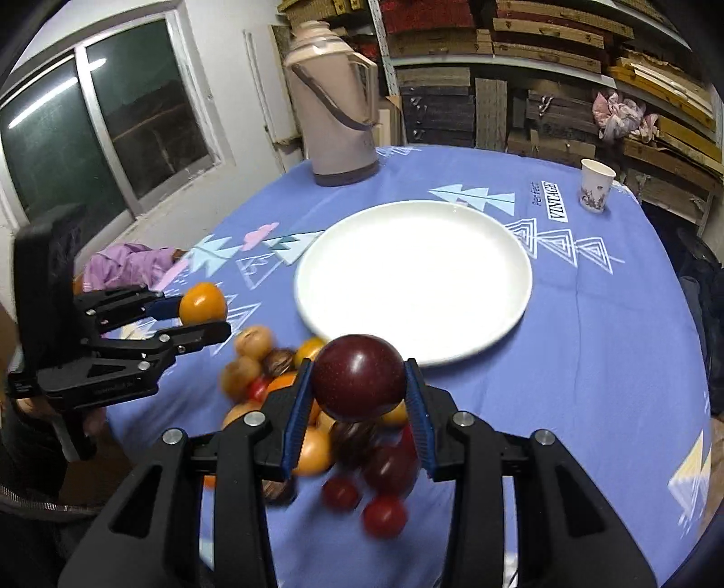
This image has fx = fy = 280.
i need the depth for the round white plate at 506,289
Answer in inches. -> 10.3 in
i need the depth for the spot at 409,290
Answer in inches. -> 11.8 in
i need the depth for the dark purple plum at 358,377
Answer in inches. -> 3.9 in
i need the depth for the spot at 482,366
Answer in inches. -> 8.8 in
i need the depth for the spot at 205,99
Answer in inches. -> 40.4 in
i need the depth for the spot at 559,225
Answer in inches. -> 13.4 in
